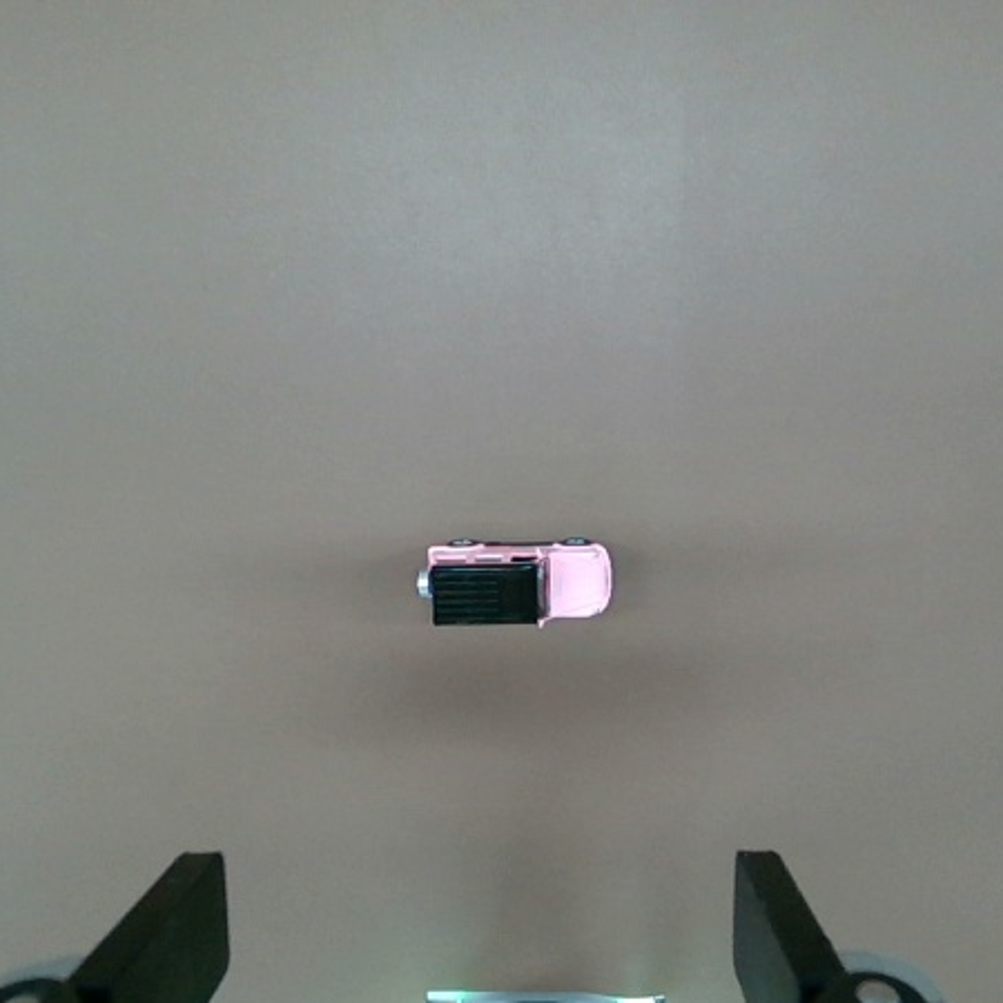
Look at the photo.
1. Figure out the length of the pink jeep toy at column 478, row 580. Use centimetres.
The span of the pink jeep toy at column 478, row 580 along its longest direction is 13.2 centimetres.
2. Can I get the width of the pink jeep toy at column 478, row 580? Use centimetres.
Edge to edge, the pink jeep toy at column 478, row 580 spans 5.4 centimetres.
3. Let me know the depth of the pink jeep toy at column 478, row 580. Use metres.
The distance from the camera to the pink jeep toy at column 478, row 580 is 0.572 metres.
